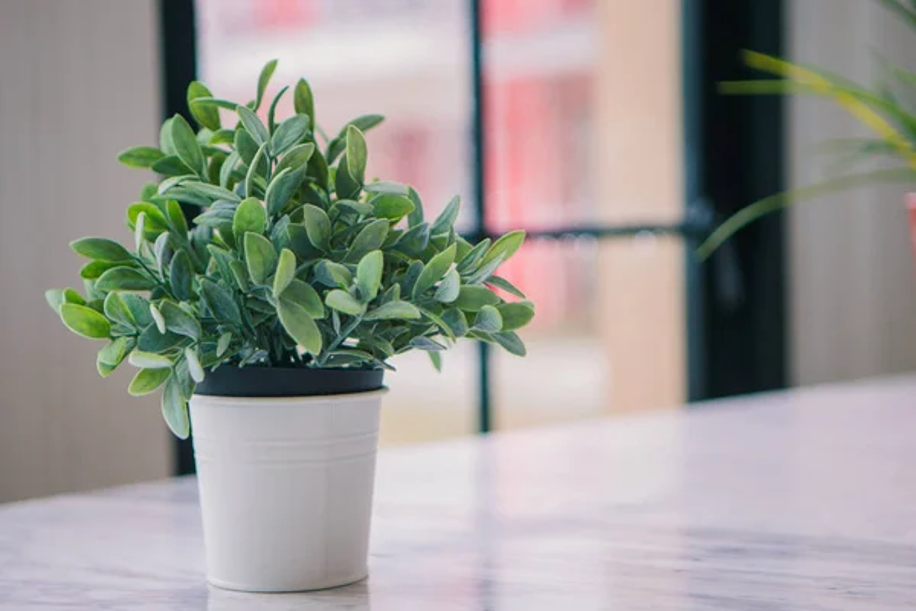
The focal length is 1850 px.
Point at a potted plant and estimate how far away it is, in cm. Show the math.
Position in the image: (280, 323)
Opposite edges: (266, 66), (303, 588)
Size in the image = sqrt((303 - 266)^2 + (588 - 66)^2) = 523 px
True size: about 29.2 cm
Depth = focal length * true size / size in the image = 1850 * 29.2 / 523 = 103.3 cm
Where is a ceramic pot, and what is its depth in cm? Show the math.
Position in the image: (286, 475)
Opposite edges: (281, 590), (290, 370)
Size in the image = sqrt((290 - 281)^2 + (590 - 370)^2) = 220 px
True size: about 12.3 cm
Depth = focal length * true size / size in the image = 1850 * 12.3 / 220 = 103.4 cm
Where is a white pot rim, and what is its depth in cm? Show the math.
Position in the image: (287, 399)
Opposite edges: (193, 400), (387, 391)
Size in the image = sqrt((387 - 193)^2 + (400 - 391)^2) = 194 px
True size: about 10.9 cm
Depth = focal length * true size / size in the image = 1850 * 10.9 / 194 = 103.9 cm
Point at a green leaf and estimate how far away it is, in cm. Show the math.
Position in the image: (209, 191)
Opposite edges: (182, 184), (240, 199)
Size in the image = sqrt((240 - 182)^2 + (199 - 184)^2) = 60 px
True size: about 3.3 cm
Depth = focal length * true size / size in the image = 1850 * 3.3 / 60 = 101.8 cm
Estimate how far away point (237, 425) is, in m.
1.024
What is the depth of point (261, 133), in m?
1.025
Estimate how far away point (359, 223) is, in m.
1.031
